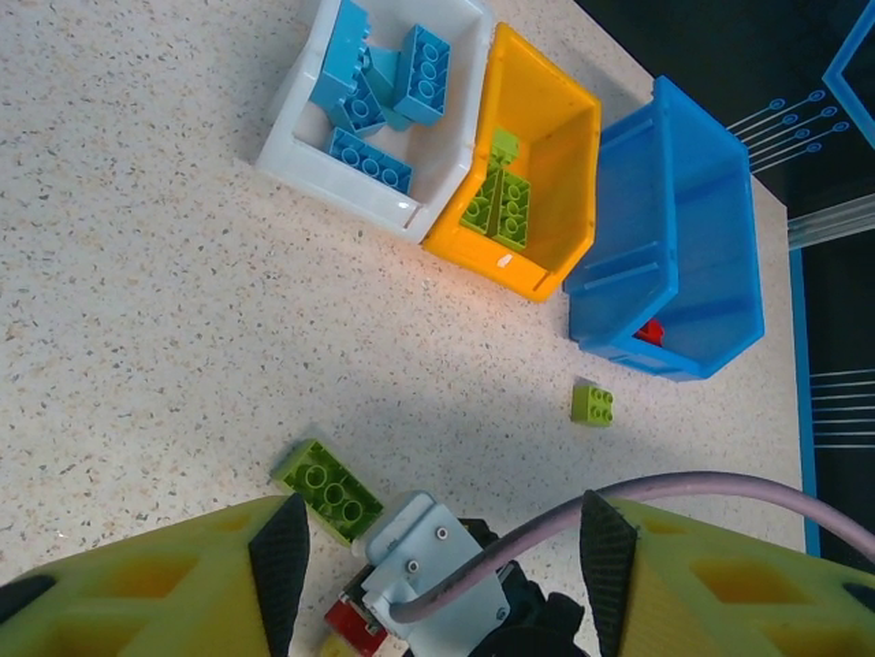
Prompt: Would the test x > width / 2 evaluate to true for the blue bin at pixel [670, 259]? Return JSON.
Response: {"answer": "yes"}

Prompt: Going straight to the green brick at pixel [591, 403] from the light blue lego at pixel [424, 62], does the wrist move toward the image's right or left side? Return JSON.
Response: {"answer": "right"}

Prompt: In a horizontally flipped copy of this photo, which side of the green brick at pixel [591, 403] would the light blue lego at pixel [424, 62] be on: left or right? Return JSON.
Response: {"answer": "right"}

Prompt: Is more or less of the blue bin at pixel [670, 259] found on the photo's right half than on its left half? Return JSON.
Response: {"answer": "more"}

